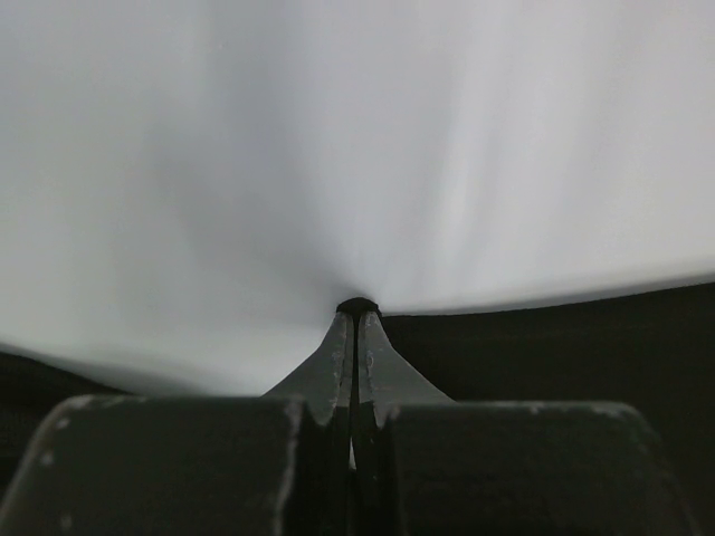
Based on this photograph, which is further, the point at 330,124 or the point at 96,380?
the point at 96,380

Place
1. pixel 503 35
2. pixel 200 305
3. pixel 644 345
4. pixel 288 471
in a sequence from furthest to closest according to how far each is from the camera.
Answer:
1. pixel 644 345
2. pixel 200 305
3. pixel 503 35
4. pixel 288 471

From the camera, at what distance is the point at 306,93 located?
12.6 centimetres

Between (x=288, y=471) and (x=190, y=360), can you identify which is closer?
(x=288, y=471)

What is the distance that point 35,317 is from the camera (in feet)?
0.467

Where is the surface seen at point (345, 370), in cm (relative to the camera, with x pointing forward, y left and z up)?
(9.4, 0.3, -2.2)

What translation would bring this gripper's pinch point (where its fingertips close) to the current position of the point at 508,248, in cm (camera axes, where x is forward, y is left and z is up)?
(0.1, -5.4, 2.5)

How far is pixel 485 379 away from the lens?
167 mm

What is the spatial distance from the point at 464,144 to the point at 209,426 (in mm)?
123

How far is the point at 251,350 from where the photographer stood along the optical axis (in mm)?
154

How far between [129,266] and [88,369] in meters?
0.043

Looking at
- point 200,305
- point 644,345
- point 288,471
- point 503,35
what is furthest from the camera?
point 644,345

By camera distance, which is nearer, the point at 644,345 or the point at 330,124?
the point at 330,124

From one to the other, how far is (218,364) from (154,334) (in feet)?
0.078

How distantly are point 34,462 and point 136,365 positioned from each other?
0.437 ft

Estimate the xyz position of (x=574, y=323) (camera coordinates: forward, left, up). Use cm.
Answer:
(16.2, -8.2, -2.0)

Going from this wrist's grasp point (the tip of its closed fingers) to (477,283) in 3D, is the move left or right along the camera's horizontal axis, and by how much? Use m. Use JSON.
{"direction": "right", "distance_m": 0.044}

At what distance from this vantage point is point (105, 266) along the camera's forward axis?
0.454 feet

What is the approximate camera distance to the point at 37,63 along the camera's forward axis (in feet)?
0.381

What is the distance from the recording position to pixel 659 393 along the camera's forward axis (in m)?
0.177

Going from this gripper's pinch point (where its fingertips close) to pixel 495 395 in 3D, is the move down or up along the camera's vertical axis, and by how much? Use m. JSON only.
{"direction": "down", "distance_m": 0.032}

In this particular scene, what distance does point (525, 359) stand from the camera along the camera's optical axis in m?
0.165

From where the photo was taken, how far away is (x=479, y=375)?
0.545 feet

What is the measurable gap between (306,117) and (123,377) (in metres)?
0.110

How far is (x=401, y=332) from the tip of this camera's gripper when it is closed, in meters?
0.020

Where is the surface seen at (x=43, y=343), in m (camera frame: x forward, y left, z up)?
(0.146, 0.106, -0.025)
